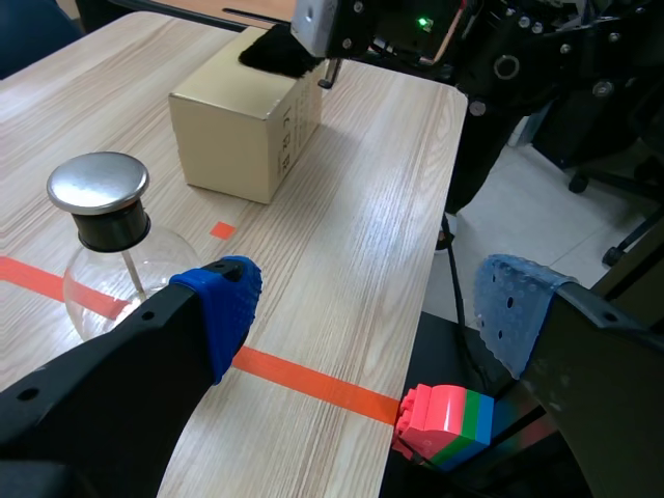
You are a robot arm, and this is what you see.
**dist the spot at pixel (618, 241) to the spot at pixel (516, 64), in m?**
1.681 metres

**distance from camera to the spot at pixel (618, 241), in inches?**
62.7 inches

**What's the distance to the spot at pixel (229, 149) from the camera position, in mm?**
385 millimetres

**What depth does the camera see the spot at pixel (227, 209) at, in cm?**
41.9 centimetres

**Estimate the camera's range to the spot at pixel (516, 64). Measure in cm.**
25.2 centimetres

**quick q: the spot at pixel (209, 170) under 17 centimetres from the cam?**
No

